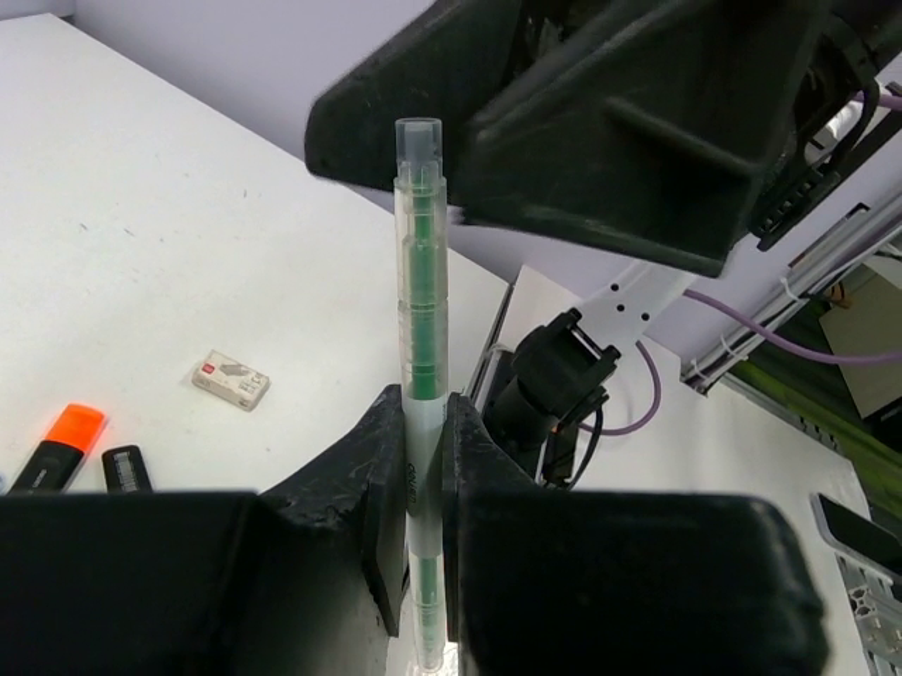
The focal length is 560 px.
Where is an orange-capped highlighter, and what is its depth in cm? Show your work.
Position in the image: (71, 440)
Edge pixels: (42, 442), (76, 466)
Apparent size = sqrt((76 - 42)**2 + (466 - 442)**2) = 42 px
Real size ~ 2.7 cm
Distance = focal length * real size / apparent size = 560 * 2.7 / 42 = 36.0 cm
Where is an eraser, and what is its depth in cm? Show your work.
Position in the image: (223, 376)
Edge pixels: (199, 364), (260, 395)
Apparent size = sqrt((260 - 199)**2 + (395 - 364)**2) = 68 px
Real size ~ 5.5 cm
Distance = focal length * real size / apparent size = 560 * 5.5 / 68 = 45.3 cm
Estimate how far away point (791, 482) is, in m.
0.748
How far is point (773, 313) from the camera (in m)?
0.702
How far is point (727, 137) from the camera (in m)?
0.118
